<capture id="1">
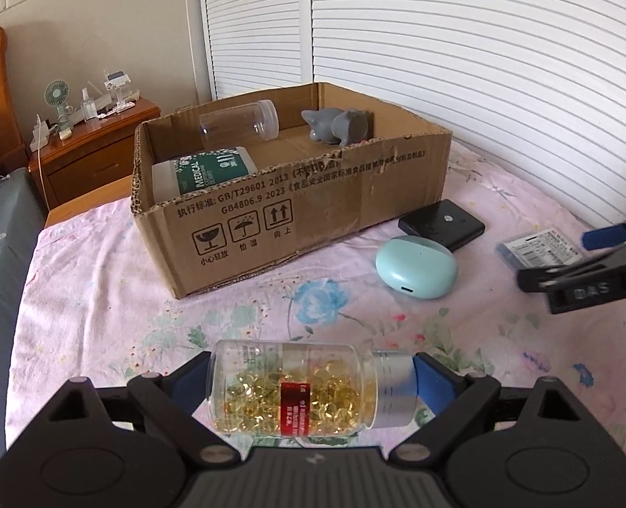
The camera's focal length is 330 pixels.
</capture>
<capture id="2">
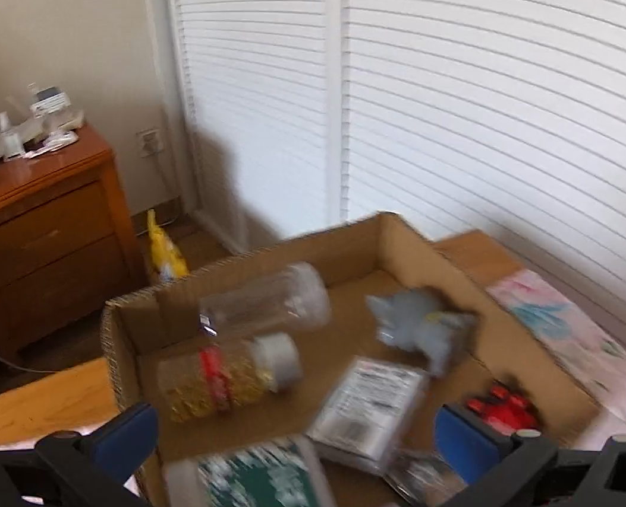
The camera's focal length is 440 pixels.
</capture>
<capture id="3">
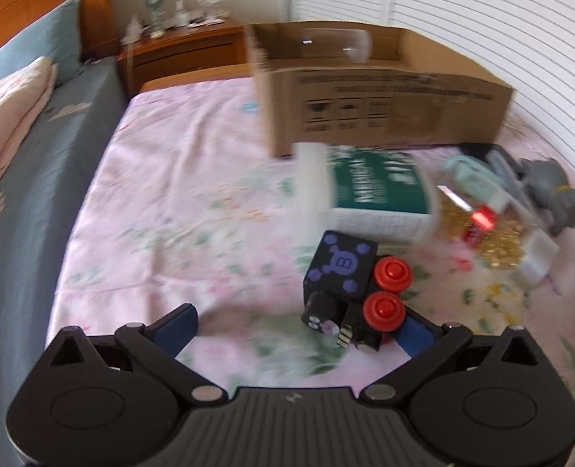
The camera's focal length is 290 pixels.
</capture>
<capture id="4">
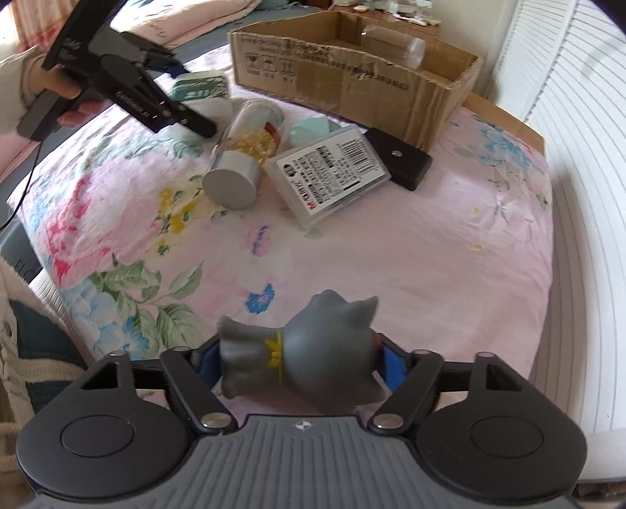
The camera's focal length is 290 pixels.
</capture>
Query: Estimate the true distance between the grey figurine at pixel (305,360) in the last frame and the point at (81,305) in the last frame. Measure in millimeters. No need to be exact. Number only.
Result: 170
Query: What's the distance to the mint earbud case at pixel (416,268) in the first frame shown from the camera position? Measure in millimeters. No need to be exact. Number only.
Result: 210
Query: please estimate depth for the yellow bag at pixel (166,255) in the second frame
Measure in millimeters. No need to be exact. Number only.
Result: 929
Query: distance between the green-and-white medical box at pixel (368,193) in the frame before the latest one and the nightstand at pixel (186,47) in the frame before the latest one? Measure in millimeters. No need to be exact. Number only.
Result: 1018
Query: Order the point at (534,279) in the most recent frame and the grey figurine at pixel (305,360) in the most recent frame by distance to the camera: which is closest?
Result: grey figurine at pixel (305,360) in the most recent frame
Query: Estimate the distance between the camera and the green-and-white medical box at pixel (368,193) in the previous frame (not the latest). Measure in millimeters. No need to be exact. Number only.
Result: 147
